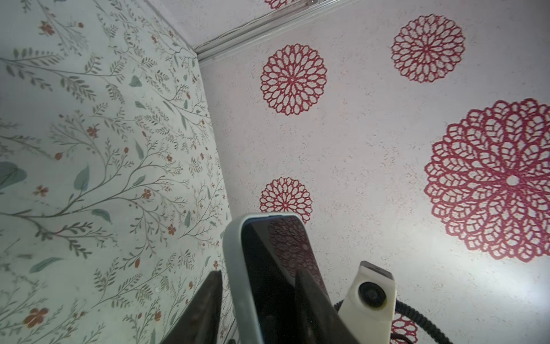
From where the picture was taken, the surface at x=269, y=209 is about 25.3 inches away.
Relative to the camera, the surface at x=60, y=285 sits at a depth of 7.3 inches.
Comparing how far the surface at x=174, y=89 and the surface at x=420, y=34 are from the camera, the farther is the surface at x=420, y=34.
Straight-line distance, the surface at x=174, y=89 to the surface at x=78, y=123: 10.0 inches.
distance from the surface at x=420, y=34 to the surface at x=60, y=285 is roughly 33.5 inches
